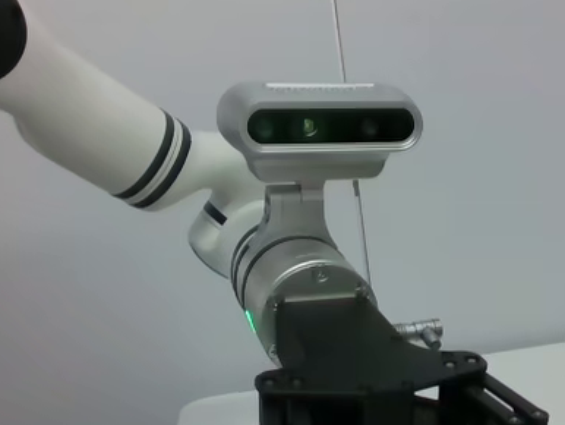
Query: Give me the range from the camera to point (390, 355).
Result: 0.384 m
Query: i need the depth for point (548, 19)
Result: 0.788 m
Query: Estimate depth: point (195, 56).
Result: 0.787 m
Query: Compute the norm of the vector from point (205, 383) to point (195, 56).
Result: 0.303 m
Query: Guess how far point (271, 8) is from the lens.
Result: 0.781 m
